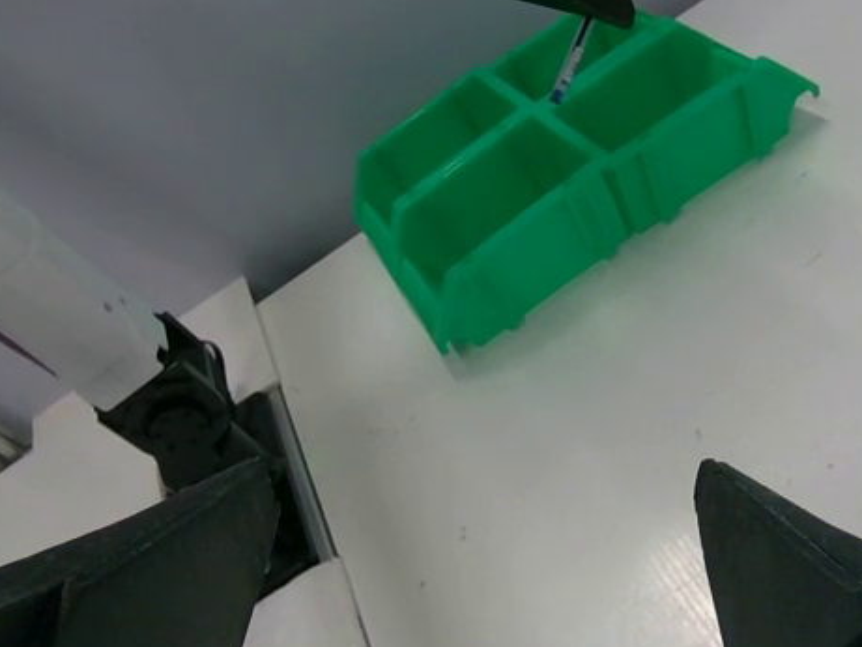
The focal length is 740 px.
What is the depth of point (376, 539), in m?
0.496
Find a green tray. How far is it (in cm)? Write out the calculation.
Location: (502, 191)
Edges: (390, 271), (719, 43)
Apparent size = √((719 − 390)² + (271 − 43)²) = 400 px
True size ≈ 33.3 cm
Depth = focal length × true size ÷ apparent size = 740 × 33.3 ÷ 400 = 61.6 cm
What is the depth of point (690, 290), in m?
0.517
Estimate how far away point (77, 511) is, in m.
0.645
